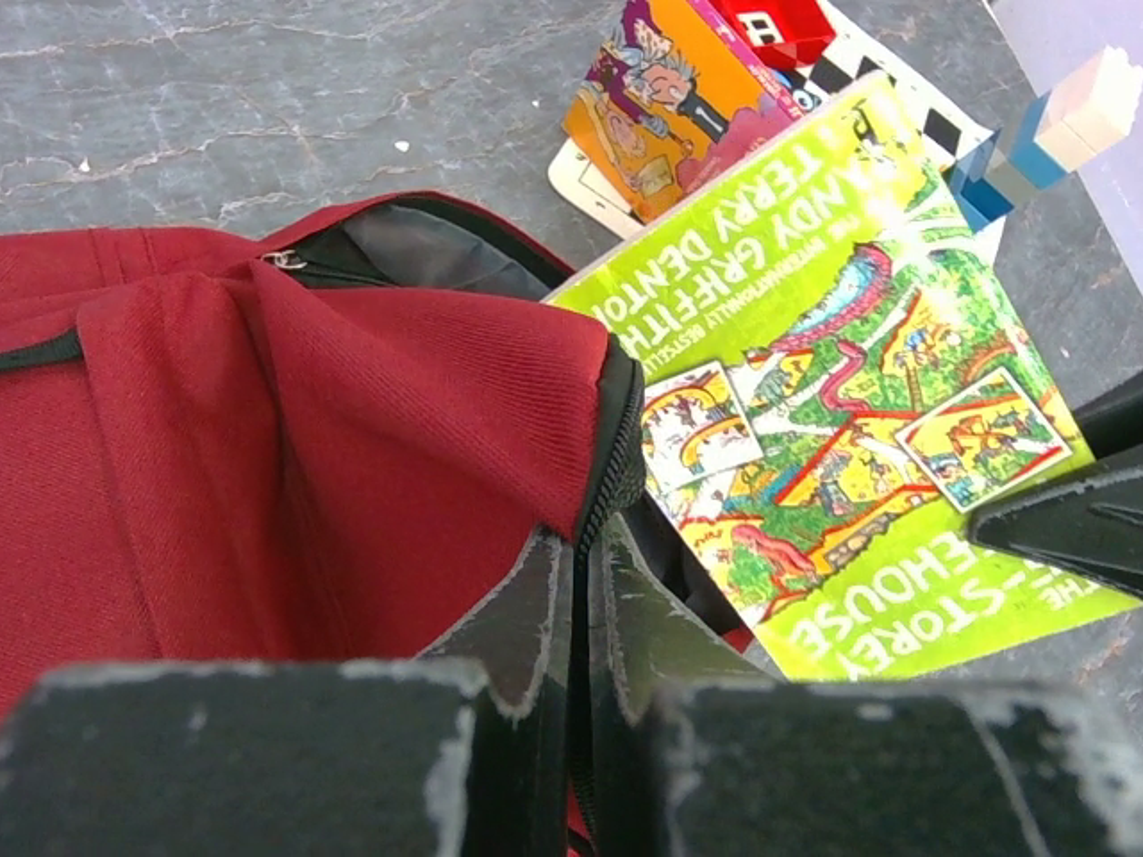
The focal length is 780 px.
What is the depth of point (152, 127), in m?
0.386
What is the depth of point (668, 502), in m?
0.275
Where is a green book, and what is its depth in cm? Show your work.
Pixel: (858, 409)
Edge pixels: (672, 520), (1022, 329)
Size in pixels = √((1022 − 672)² + (520 − 329)²) = 399 px
Real size ≈ 12.7 cm
Distance = focal length × real size / size in pixels = 780 × 12.7 / 399 = 24.8 cm
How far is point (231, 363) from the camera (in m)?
0.319
